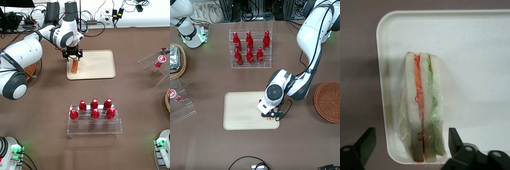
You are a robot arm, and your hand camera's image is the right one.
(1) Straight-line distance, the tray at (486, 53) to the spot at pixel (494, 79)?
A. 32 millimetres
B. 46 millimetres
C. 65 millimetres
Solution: B. 46 millimetres
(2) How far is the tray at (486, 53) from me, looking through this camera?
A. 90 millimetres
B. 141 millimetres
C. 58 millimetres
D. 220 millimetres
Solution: D. 220 millimetres
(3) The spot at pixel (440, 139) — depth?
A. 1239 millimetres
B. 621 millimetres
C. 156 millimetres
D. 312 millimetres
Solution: C. 156 millimetres
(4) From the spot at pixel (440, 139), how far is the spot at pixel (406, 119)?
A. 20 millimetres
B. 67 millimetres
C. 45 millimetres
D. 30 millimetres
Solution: C. 45 millimetres
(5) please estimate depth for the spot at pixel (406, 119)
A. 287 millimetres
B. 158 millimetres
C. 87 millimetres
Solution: B. 158 millimetres
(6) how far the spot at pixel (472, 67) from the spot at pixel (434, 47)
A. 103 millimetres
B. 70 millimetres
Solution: B. 70 millimetres
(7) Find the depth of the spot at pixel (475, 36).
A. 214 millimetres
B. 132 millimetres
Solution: A. 214 millimetres
